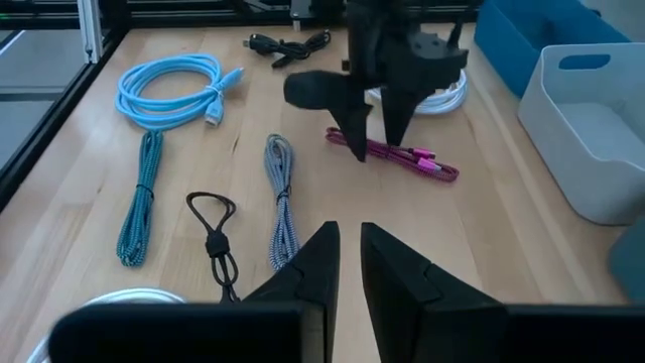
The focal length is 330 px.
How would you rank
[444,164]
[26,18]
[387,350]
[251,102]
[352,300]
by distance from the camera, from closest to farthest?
[387,350]
[352,300]
[444,164]
[251,102]
[26,18]

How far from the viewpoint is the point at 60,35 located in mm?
570

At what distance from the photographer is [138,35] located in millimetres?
558

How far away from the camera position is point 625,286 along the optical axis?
259mm

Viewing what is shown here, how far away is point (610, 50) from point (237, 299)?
1.592ft

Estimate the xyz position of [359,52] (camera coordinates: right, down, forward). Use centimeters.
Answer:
(3.5, -11.8, 30.4)

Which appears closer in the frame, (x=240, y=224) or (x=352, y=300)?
(x=352, y=300)

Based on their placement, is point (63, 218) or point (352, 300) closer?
point (352, 300)

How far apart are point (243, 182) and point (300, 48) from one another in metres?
0.250

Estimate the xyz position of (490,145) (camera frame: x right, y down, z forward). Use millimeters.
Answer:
(199, -40, 385)

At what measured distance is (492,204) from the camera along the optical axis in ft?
1.095

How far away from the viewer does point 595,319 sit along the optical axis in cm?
3.4

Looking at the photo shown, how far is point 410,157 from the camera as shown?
0.360m

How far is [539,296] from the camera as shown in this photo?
27.5 centimetres

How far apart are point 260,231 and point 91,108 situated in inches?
12.37

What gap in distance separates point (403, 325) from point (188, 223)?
29.6 centimetres

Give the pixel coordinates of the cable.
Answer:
(409, 159)

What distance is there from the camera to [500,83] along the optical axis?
460 mm
